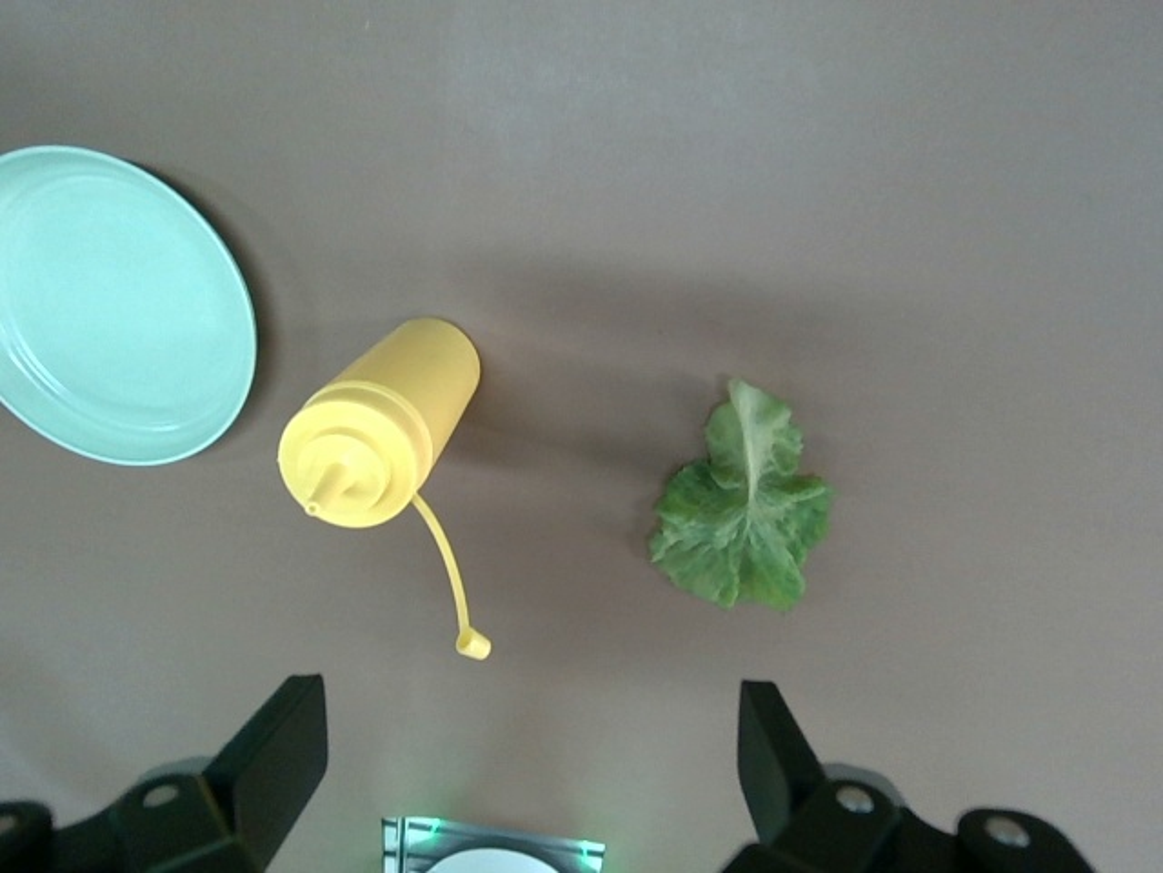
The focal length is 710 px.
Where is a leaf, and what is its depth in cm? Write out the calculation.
Pixel: (742, 501)
Edge pixels: (681, 469), (819, 538)
Apparent span = √((819 − 681)² + (538 − 469)²) = 154 px
Physical span ≈ 10.8 cm
Depth = focal length × physical span / apparent span = 710 × 10.8 / 154 = 49.8 cm
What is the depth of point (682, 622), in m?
0.520
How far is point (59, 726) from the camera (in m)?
0.600
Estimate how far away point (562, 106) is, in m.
0.395
